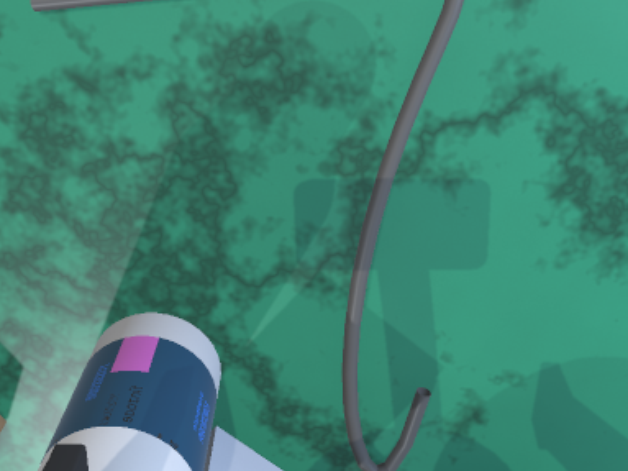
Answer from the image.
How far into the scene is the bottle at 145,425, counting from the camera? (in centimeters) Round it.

22 centimetres.

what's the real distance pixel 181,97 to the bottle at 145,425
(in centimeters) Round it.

10 centimetres.

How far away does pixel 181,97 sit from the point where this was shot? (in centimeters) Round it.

24 centimetres.

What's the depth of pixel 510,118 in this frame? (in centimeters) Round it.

24 centimetres.

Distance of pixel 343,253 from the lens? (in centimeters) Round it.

26 centimetres.

